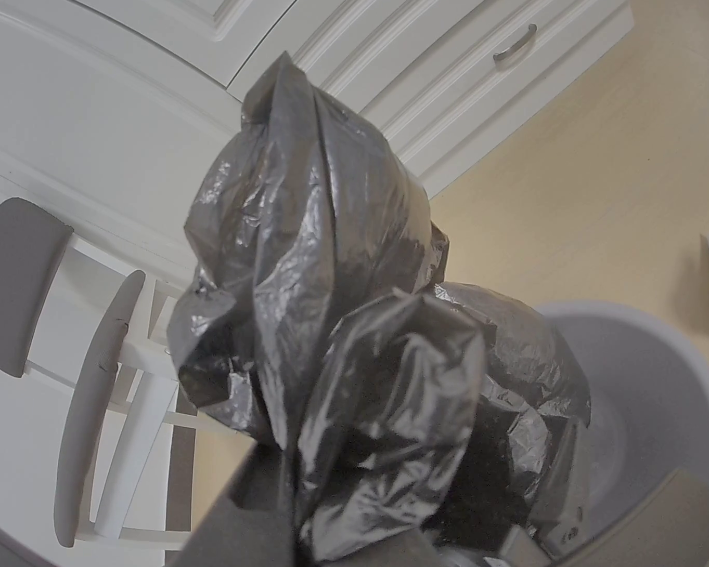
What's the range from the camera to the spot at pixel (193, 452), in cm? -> The depth is 81.5 centimetres.
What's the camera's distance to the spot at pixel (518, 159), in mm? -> It's roughly 464 millimetres from the lens.
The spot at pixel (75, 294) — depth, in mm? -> Around 524 millimetres.
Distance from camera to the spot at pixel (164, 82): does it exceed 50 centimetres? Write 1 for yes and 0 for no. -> 0
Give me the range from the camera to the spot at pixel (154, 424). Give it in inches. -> I'd say 8.7 inches.
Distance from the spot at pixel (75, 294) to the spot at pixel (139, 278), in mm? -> It's about 450 millimetres.
